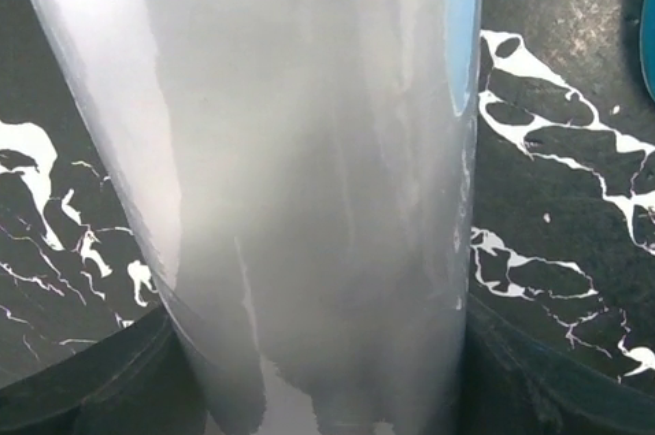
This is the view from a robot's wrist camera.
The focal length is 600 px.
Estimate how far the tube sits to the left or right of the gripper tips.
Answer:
6 millimeters to the left.
